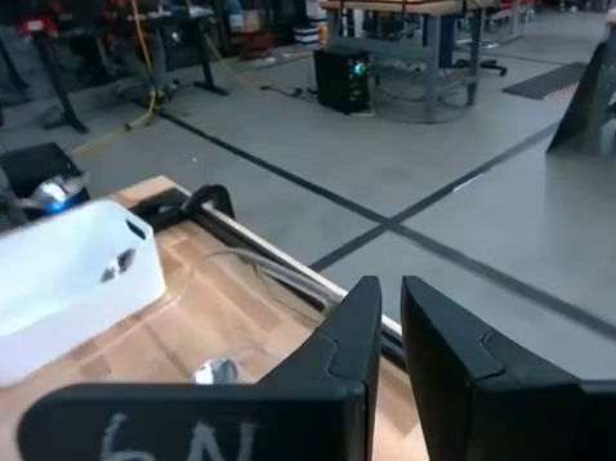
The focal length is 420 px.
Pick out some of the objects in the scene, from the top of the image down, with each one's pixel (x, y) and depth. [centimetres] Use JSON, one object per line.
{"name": "black computer tower", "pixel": [342, 76], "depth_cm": 350.4}
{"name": "dark floor mat", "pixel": [563, 80], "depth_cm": 396.2}
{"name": "shiny metallic object", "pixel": [217, 371], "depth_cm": 35.5}

